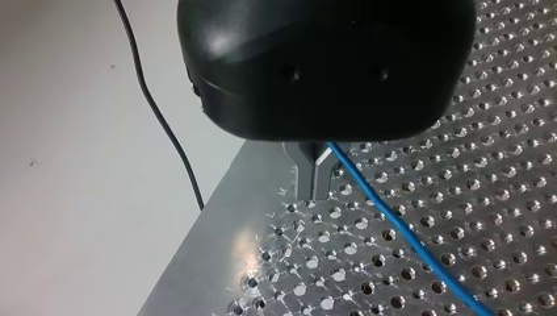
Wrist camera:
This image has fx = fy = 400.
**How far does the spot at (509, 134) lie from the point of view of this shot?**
~301 millimeters.

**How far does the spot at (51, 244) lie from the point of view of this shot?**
~1056 millimeters.

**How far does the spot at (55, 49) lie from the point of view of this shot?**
~1398 millimeters.

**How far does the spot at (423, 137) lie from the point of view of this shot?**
~309 millimeters.

